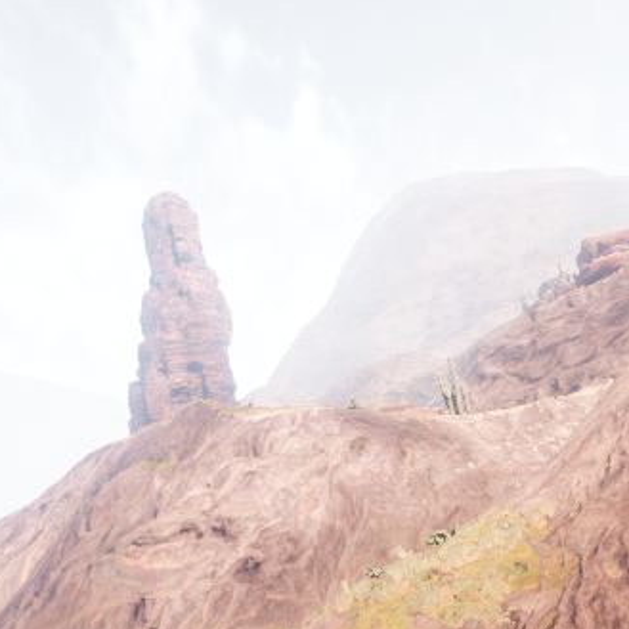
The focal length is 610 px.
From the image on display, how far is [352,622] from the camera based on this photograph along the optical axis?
10062 millimetres

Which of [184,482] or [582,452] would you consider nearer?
[582,452]

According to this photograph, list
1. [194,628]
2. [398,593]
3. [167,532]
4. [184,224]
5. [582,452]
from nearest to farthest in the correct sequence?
[398,593], [582,452], [194,628], [167,532], [184,224]

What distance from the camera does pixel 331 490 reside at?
26071 millimetres

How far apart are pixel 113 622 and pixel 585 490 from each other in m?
21.5

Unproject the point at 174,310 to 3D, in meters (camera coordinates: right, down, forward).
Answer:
(-14.11, 0.33, 68.64)

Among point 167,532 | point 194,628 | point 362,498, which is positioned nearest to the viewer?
point 194,628

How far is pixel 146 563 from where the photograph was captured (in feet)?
86.9

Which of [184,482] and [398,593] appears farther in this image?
[184,482]

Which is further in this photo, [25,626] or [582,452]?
[25,626]

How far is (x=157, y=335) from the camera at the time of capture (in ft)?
222

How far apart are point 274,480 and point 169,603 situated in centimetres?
639

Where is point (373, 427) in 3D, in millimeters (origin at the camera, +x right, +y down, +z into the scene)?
(3149, 6038, 31509)

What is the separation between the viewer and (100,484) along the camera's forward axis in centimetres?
4220

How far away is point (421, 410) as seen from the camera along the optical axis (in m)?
47.3

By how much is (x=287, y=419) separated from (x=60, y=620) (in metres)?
13.0

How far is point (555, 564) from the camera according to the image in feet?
28.5

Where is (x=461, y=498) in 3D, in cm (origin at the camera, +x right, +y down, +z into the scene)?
(629, 792, 2474)

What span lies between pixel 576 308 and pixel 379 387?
2623 cm

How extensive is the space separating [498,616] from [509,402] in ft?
153

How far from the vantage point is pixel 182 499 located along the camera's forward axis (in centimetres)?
2851

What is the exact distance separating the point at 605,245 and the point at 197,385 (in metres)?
43.4

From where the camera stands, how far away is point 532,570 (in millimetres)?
8896
